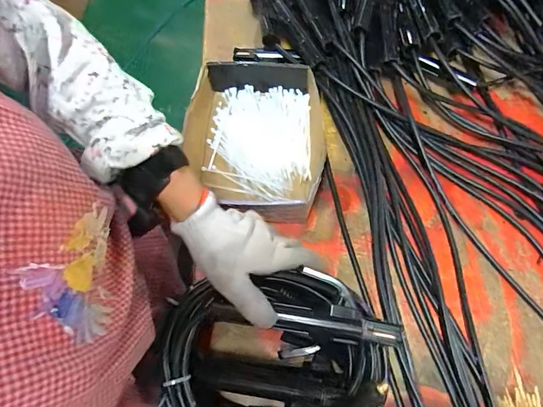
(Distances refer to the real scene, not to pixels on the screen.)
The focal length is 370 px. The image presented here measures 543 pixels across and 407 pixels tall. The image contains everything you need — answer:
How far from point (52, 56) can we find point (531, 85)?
68.9 centimetres

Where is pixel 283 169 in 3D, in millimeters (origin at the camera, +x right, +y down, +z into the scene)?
(20, -52, 562)

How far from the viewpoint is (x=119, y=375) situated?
0.303m

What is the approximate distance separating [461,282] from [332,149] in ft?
0.905

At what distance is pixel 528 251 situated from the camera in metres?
0.503

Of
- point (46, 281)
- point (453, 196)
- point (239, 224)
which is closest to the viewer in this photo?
point (46, 281)

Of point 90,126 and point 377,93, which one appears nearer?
point 90,126

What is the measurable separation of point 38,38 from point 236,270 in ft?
0.814

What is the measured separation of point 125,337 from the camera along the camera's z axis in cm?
30.1

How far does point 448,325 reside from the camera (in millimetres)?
463

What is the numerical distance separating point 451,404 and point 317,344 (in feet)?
0.588

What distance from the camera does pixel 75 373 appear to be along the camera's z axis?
0.774 feet

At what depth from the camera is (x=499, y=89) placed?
0.611m

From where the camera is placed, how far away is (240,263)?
36.1 cm

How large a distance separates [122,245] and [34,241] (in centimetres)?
10.9

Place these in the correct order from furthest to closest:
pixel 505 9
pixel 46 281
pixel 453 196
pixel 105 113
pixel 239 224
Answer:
1. pixel 505 9
2. pixel 453 196
3. pixel 239 224
4. pixel 105 113
5. pixel 46 281

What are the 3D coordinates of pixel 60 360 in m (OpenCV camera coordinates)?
(-0.126, 0.094, 0.232)

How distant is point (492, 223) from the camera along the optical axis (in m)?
0.523

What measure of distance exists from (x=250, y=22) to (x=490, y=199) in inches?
21.57

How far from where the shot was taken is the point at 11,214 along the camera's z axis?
0.742 ft

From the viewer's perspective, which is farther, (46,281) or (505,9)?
(505,9)

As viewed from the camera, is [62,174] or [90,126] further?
[90,126]

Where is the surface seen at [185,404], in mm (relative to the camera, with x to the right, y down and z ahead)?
(-86, 205, 382)
